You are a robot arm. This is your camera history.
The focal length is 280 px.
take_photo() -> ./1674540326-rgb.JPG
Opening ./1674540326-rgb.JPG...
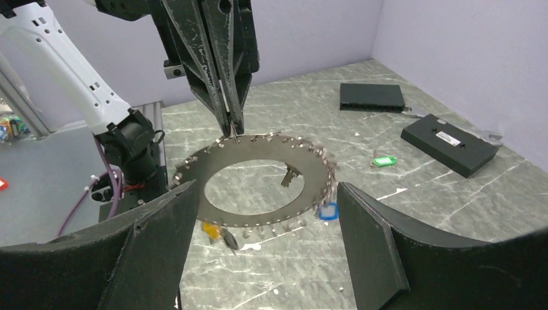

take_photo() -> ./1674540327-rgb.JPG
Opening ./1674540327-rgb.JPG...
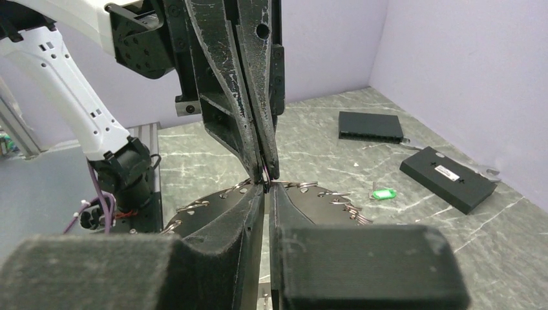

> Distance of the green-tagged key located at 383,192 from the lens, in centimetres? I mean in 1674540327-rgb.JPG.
58.2
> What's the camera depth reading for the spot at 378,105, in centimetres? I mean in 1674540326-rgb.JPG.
71.0
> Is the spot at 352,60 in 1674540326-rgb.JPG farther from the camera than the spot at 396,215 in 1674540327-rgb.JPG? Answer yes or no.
yes
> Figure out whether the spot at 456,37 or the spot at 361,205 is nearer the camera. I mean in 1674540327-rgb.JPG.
spot at 361,205
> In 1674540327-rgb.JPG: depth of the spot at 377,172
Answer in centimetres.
63.5
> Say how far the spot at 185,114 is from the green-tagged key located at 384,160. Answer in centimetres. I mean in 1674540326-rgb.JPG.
52.0
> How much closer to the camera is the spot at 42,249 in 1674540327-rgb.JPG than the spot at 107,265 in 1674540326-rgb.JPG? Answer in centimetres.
3.7
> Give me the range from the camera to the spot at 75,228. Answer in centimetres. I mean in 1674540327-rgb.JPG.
52.2
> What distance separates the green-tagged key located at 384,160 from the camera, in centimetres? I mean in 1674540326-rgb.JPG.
58.6
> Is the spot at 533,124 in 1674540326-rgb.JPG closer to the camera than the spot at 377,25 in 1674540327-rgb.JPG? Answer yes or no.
yes
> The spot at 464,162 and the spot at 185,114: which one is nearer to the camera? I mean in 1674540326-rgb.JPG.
spot at 464,162
